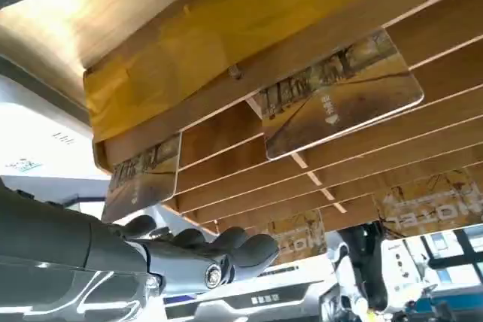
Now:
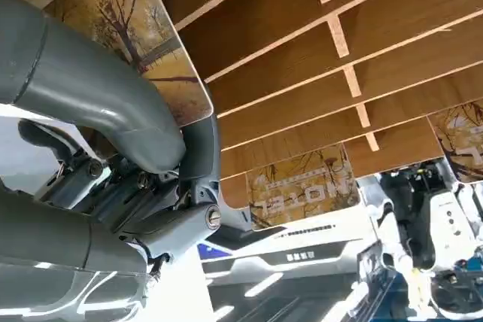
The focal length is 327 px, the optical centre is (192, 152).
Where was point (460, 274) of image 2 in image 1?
[410, 315]
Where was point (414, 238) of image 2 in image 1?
[368, 281]
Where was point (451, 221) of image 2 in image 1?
[400, 263]
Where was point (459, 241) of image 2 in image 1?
[407, 282]
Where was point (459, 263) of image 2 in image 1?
[409, 304]
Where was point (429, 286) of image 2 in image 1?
out of view
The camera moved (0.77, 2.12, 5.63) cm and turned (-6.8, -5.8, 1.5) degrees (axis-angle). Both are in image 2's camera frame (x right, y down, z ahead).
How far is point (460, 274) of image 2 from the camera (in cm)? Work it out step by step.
Match in image 1: (410, 315)
Lens distortion: small
Corrected for the turn = (410, 315) rotated by (6.8, 5.8, -1.5) degrees = (452, 273)
Shift in x = 452 - 460 = -8 px, too small to triangulate
Depth by eye ≈ 166.7 cm
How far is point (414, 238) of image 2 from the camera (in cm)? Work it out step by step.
Match in image 1: (368, 281)
Lens distortion: small
Corrected for the turn = (368, 281) rotated by (6.8, 5.8, -1.5) degrees = (408, 239)
Shift in x = 408 - 414 = -6 px, too small to triangulate
Depth by eye ≈ 167.6 cm
